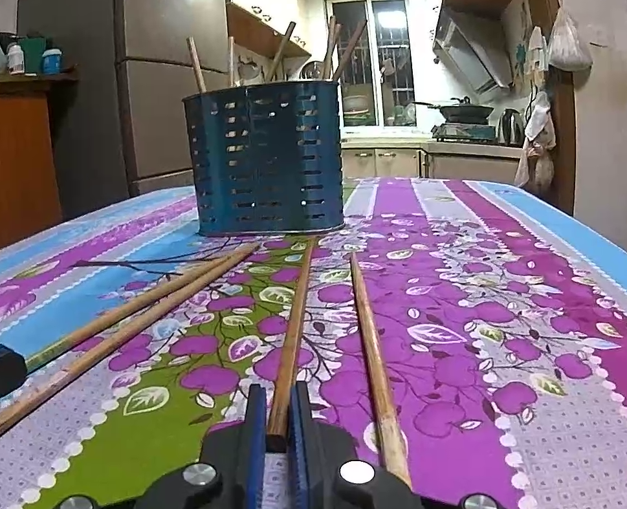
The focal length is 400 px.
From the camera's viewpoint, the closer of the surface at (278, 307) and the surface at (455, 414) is the surface at (455, 414).
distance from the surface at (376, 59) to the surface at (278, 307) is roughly 380 centimeters
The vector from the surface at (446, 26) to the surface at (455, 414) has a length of 268 centimeters.
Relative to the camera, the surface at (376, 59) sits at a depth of 345 centimeters.
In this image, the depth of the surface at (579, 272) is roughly 25 centimeters.
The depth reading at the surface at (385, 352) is 16 centimeters.
